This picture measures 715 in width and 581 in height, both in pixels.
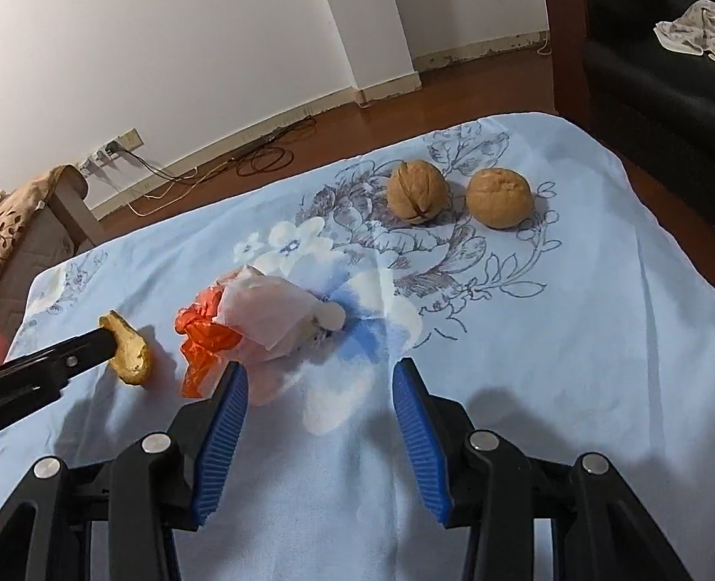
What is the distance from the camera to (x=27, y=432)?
191mm

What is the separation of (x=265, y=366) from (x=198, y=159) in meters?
1.69

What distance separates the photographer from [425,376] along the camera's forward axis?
0.16 m

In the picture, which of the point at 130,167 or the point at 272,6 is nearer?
the point at 272,6

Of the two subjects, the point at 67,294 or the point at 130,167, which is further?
the point at 130,167

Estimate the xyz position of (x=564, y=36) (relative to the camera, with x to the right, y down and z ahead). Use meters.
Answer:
(0.643, -0.738, 0.843)

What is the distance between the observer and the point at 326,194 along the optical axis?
24.9cm

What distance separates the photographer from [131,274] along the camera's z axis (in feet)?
0.89

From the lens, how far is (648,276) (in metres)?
0.15

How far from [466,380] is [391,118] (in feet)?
4.82

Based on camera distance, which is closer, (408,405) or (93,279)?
(408,405)

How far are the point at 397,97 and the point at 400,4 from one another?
49.2 centimetres

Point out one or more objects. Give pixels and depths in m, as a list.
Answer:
- crumpled orange wrapper [204,343]: 0.163 m
- desk [577,412]: 0.128 m

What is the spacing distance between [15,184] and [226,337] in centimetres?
209.1

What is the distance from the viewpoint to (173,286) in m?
0.25

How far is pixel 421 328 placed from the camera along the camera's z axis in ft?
0.58

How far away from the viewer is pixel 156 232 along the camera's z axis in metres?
0.29

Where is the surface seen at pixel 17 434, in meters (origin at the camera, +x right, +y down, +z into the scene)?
(-0.252, 0.115, 0.191)
